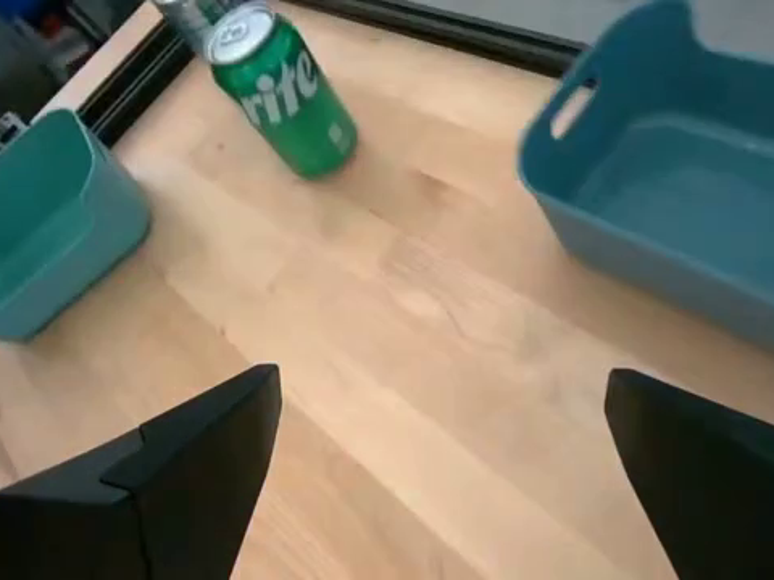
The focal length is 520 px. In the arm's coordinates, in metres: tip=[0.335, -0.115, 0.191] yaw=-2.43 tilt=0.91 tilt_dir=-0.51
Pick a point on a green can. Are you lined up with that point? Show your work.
Green can: pixel (268, 73)
Spot straight below the gripper: (569, 490)
Offset right in the image ≈ -0.134 m
Offset up in the image ≈ 0.245 m
Image right, in the arm's axes = (cos(yaw), sin(yaw)) = (cos(-2.43), sin(-2.43)) = (-0.757, -0.653)
Image up, in the arm's axes = (-sin(yaw), cos(yaw)) = (0.653, -0.757)
Move = offset right * image right + offset up * image up = -0.134 * (-0.757, -0.653) + 0.245 * (0.653, -0.757) = (0.261, -0.098) m
New position = tip + move = (0.335, -0.115) + (0.261, -0.098) = (0.596, -0.213) m
Distance to move = sqrt(0.261^2 + (-0.098)^2) = 0.279 m
Lined up (within 0.02 m)? 0.279 >= 0.02, so no
